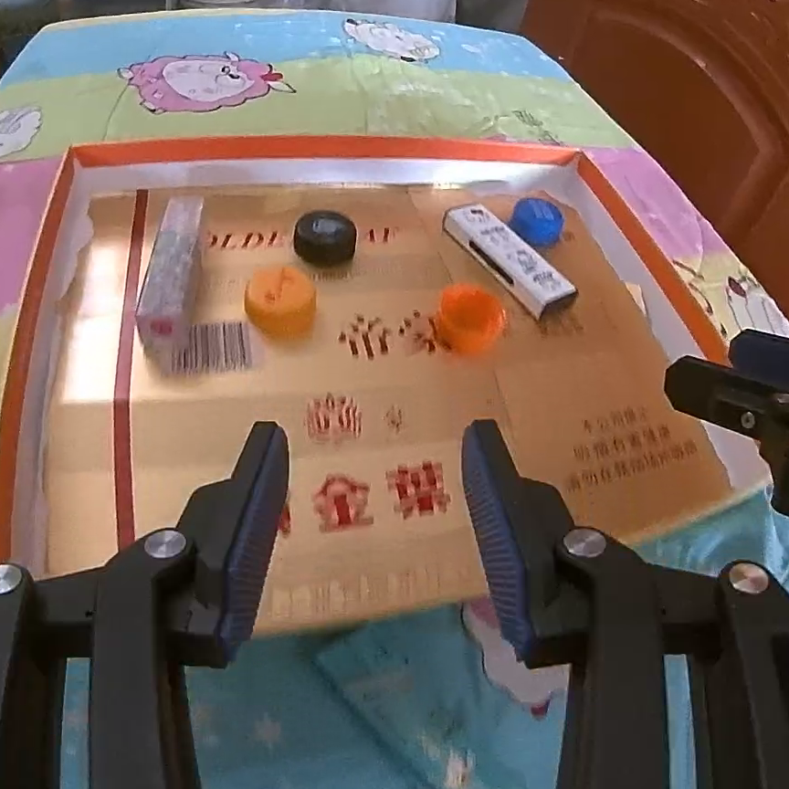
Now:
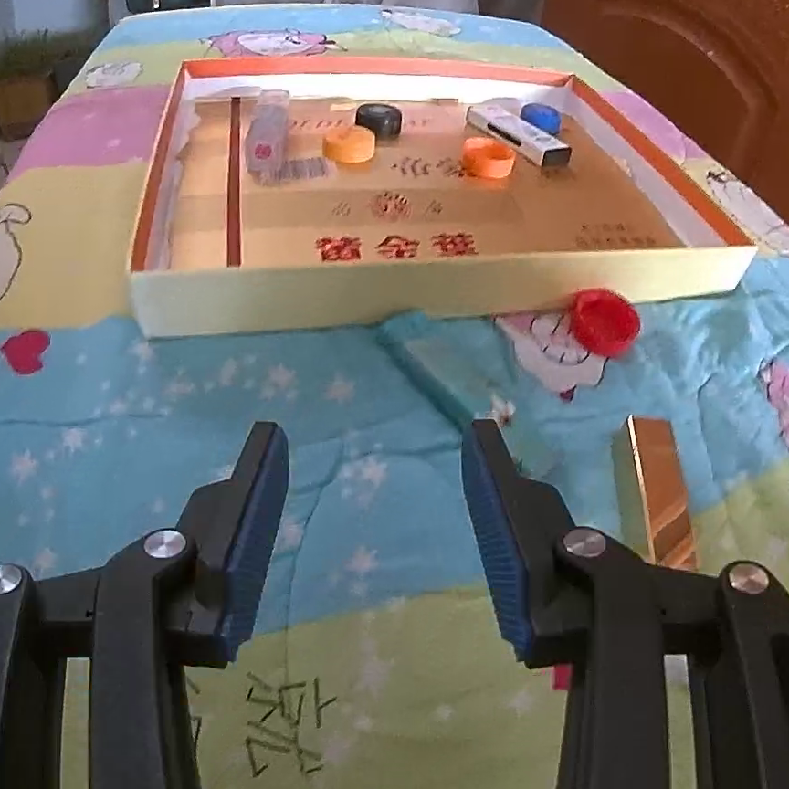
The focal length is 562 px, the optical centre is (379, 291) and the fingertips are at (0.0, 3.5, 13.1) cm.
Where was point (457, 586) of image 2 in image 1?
out of view
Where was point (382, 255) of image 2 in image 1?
[319, 515]
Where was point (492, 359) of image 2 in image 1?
[455, 675]
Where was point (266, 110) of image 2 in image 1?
[169, 243]
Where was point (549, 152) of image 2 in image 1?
[550, 301]
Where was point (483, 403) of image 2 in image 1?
[438, 770]
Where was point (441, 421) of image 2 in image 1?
[390, 767]
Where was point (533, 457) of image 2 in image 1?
out of view
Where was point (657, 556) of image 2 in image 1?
out of view
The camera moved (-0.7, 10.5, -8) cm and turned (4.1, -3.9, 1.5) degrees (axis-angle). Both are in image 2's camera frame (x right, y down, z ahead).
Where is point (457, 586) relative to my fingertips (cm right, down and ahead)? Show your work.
In image 1: out of view, so can't triangulate
Depth by eye ≈ 14.8 cm
Right of the camera ≈ 2.3 cm
Down from the camera ≈ 8.7 cm
Offset = (right, down, depth) − fingertips = (2.3, 8.7, 14.8) − (0.0, 3.5, 13.1) = (2.3, 5.2, 1.7) cm
Is that point where the fingertips would close? no
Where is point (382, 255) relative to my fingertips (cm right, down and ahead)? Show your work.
In image 1: (319, 515)
Lens distortion: small
Corrected for the turn = (319, 515) rotated by (-4.1, 3.9, -1.5) degrees = (363, 563)
Shift in y = 563 − 255 = 308 px
Pixels from centre = 563 − 291 = 272 px
Depth = (focal length × move down − pixels from centre × move ahead) / shift = (562 × 10.5 − 272 × (-8)) / 308 = (5901 − (-2176)) / 308 = 8077 / 308 = 26.2 cm
Right of the camera = (x − centre x) × depth / focal length = (382 − 379) × 26.2 / 562 = 0.1 cm
Down from the camera = (y − centre y) × depth / focal length = (255 − 291) × 26.2 / 562 = -1.7 cm
Offset = (right, down, depth) − fingertips = (0.1, -1.7, 26.2) − (0.0, 3.5, 13.1) = (0.1, -5.2, 13.1) cm
Is that point where the fingertips would close? no
